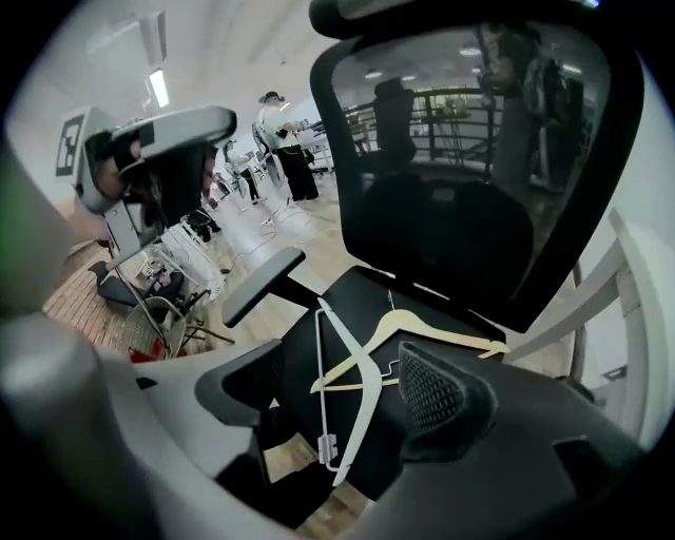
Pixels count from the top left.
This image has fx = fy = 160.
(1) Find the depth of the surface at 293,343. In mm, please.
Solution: 390 mm.
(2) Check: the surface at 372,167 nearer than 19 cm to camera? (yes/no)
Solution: No.
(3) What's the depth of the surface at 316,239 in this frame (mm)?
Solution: 1546 mm.
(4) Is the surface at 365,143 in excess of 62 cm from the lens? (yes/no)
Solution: No.
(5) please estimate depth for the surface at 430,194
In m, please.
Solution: 0.228 m.
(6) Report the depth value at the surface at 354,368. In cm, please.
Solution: 30.5 cm.
